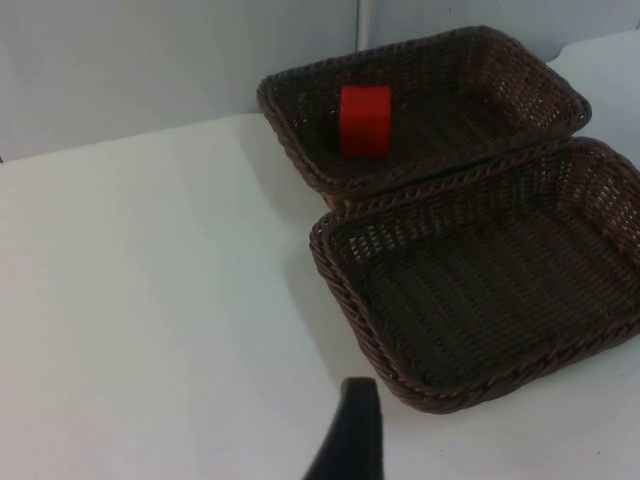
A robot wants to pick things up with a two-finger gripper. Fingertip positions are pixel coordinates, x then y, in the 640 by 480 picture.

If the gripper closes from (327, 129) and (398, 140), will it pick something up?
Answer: Yes

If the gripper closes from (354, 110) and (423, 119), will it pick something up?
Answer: No

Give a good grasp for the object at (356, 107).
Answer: [[329, 125], [399, 128]]

